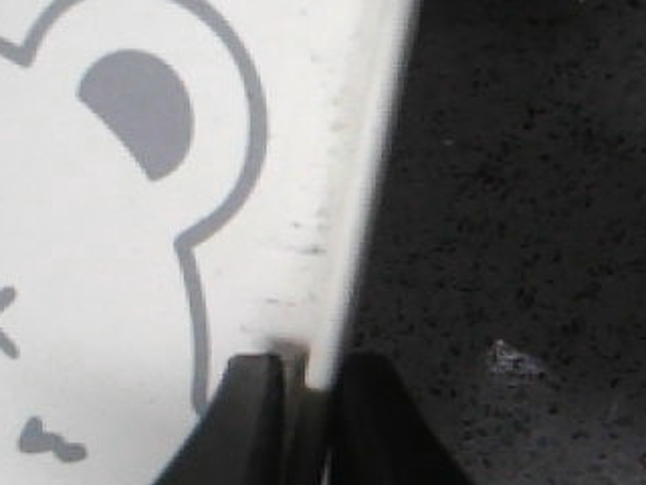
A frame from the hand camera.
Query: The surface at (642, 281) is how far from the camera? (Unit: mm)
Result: 203
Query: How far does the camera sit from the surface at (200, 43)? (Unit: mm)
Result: 117
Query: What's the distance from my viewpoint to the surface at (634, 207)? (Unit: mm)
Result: 199
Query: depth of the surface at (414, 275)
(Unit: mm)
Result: 221
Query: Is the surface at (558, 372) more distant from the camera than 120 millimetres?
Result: yes
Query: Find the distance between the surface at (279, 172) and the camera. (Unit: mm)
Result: 118
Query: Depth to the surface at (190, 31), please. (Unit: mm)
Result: 117
